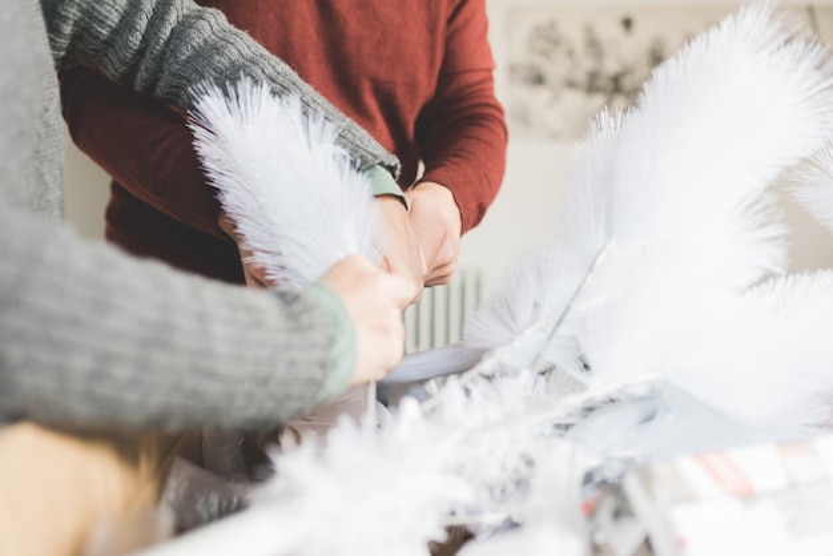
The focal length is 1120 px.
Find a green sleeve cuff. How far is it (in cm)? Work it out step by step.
Pixel: (338, 342)
Opposite edges: (329, 286), (341, 393)
Size in pixels = sqrt((341 - 329)**2 + (393 - 286)**2) = 108 px
True size ~ 9.0 cm
Distance = focal length * true size / size in pixels = 1120 * 9.0 / 108 = 93.3 cm
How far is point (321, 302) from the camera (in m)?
0.935
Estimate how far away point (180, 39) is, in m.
1.315
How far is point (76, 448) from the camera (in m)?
0.923
